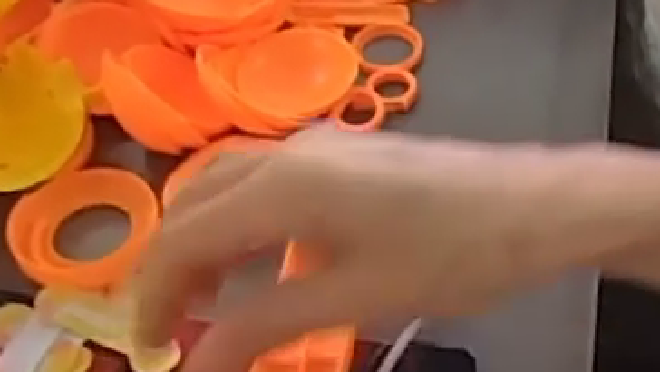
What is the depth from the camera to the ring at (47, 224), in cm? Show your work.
Edges: (5, 225), (157, 224)
Actual size across the line of sight ≈ 6.3 cm
Apparent size = √((157 - 5)² + (225 - 224)²) = 152 px
Focal length ≈ 1040 px
Distance = focal length · actual size / apparent size = 1040 · 6.3 / 152 = 43.1 cm
